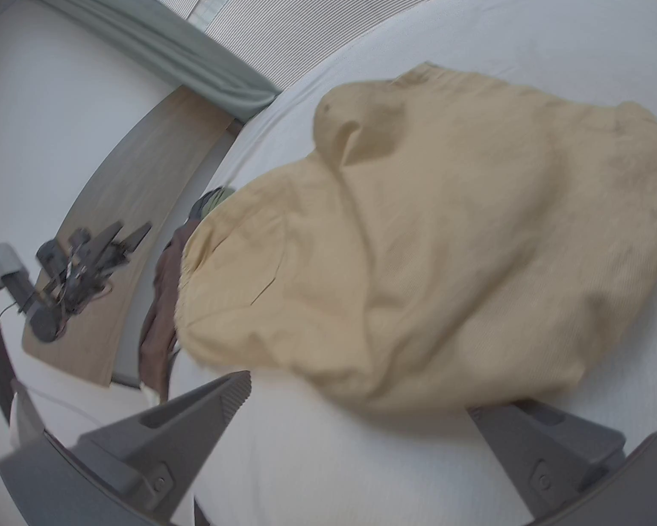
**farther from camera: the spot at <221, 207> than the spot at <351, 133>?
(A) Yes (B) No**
A

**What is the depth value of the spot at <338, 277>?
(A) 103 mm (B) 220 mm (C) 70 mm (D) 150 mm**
D

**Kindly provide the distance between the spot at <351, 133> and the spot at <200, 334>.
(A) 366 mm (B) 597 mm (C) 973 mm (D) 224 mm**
D

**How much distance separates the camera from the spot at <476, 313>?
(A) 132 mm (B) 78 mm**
B

